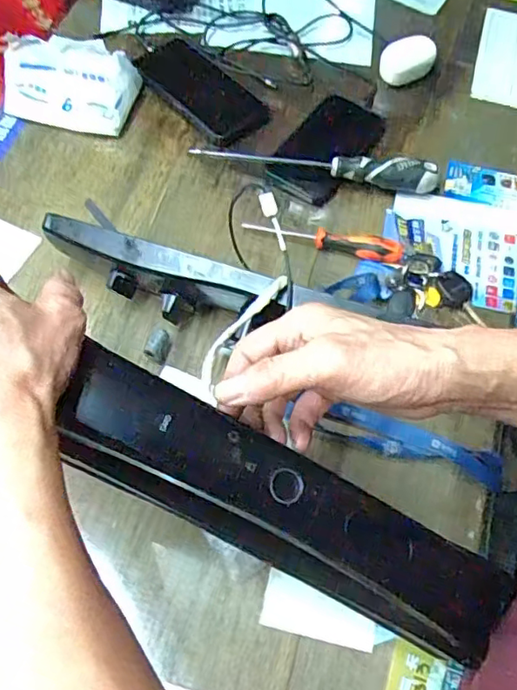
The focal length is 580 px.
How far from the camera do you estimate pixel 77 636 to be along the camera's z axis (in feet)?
0.625

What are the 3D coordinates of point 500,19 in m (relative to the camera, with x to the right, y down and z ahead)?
(0.327, -0.439, 0.786)

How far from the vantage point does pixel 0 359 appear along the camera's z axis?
0.855 ft

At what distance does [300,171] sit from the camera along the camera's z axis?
1.988ft

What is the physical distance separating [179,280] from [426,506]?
27.7 centimetres

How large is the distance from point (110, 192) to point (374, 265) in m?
0.293

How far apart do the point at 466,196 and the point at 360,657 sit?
18.15 inches

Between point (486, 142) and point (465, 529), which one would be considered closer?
point (465, 529)

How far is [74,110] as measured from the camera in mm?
650

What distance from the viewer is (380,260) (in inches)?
22.11

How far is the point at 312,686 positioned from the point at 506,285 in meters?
0.401

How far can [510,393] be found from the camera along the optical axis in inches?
11.91

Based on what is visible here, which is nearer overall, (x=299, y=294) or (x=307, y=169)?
(x=299, y=294)

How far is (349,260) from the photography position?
22.51 inches

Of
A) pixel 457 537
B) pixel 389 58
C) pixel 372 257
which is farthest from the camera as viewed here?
pixel 389 58

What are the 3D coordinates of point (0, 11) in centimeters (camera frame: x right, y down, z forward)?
(-37.4, -48.3, 83.0)

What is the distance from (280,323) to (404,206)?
0.332 meters

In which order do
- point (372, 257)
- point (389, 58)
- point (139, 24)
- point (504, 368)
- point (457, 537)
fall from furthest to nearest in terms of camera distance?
point (139, 24), point (389, 58), point (372, 257), point (457, 537), point (504, 368)

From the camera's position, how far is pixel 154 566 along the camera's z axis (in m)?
0.436

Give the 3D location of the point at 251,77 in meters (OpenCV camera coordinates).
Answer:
(-0.009, -0.317, 0.686)

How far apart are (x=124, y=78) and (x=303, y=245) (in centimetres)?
27.8

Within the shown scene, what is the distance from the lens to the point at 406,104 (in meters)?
0.706

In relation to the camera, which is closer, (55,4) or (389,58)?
(389,58)
